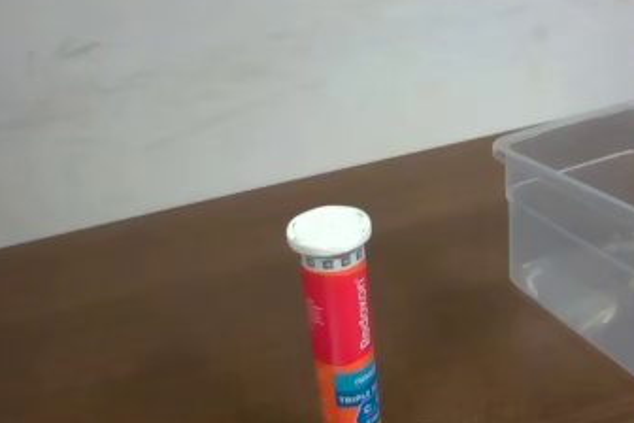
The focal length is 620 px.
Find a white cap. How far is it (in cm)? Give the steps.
Location: (327, 229)
Edges: (287, 231), (370, 231)
Size in the image = 370 - 287 = 83 px
Physical size ≈ 3.3 cm
Depth = focal length × physical size / size in the image = 620 × 3.3 / 83 = 24.7 cm
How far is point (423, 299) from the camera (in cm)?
42.3
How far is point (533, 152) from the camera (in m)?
0.392
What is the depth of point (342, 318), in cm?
25.1
